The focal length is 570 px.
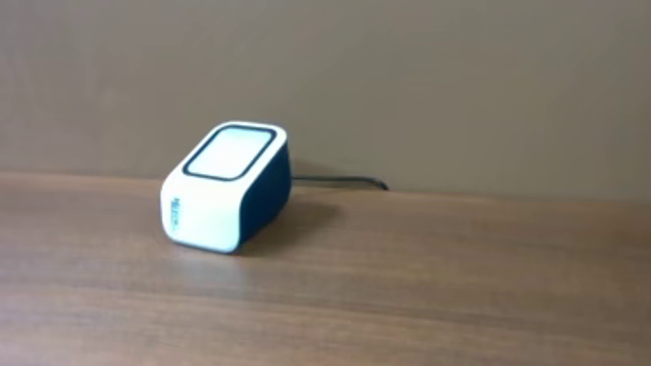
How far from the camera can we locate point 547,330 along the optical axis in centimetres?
39.3

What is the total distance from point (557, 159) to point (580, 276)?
0.166m

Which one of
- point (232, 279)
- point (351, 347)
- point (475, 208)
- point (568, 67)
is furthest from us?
point (475, 208)

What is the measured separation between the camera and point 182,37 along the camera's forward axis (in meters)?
0.642

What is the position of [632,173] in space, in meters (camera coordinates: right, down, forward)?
(0.323, -0.011, 0.559)

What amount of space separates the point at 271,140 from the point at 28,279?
243mm

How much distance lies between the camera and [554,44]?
532 mm

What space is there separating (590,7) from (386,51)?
0.662 ft

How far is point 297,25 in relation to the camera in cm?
60.0

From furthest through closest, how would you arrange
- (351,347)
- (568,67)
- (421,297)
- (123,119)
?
(123,119)
(568,67)
(421,297)
(351,347)

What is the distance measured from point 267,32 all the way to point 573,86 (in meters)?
0.319

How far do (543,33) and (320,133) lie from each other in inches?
10.19

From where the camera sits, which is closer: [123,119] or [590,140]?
[590,140]

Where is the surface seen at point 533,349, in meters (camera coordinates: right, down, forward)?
(0.144, 0.116, 0.374)

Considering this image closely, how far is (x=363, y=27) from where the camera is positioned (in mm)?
579

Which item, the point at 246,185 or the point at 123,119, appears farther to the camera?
the point at 123,119

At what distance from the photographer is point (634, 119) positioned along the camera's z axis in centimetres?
53.7

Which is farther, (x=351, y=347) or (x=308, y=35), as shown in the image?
(x=308, y=35)

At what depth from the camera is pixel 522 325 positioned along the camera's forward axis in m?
0.400

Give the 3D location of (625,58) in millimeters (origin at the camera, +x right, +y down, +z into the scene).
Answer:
(290, -121, 517)

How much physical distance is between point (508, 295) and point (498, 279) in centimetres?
2.5

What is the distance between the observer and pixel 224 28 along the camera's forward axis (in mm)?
624

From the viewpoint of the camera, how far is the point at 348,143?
639 mm
